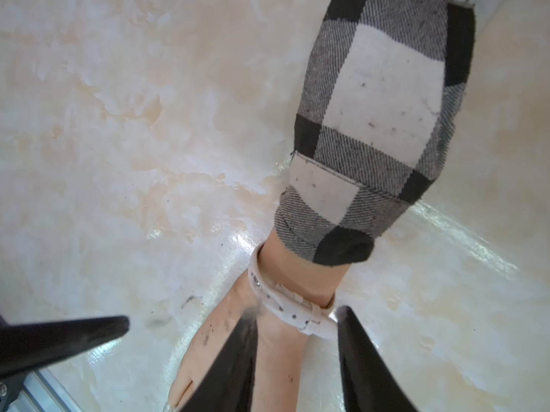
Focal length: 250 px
[request] Should you shift left or right to be lined up with the plaid sleeve at (389, 63)?
[reply] right
[request] For the hand to aim right at the plaid sleeve at (389, 63), up or down according to its camera?
[reply] up
[request] how far left or right do the fingers have to go to be in line with the strap at (304, 319)
(in inches)
[reply] right by 0.2
[request] What's the approach-axis offset to the strap at (304, 319) from the fingertips? (in inches) Number only.
[reply] 0.7
[request] Tell me the distance from the camera to the plaid sleeve at (389, 63). (in inches) Number only.
[reply] 3.3
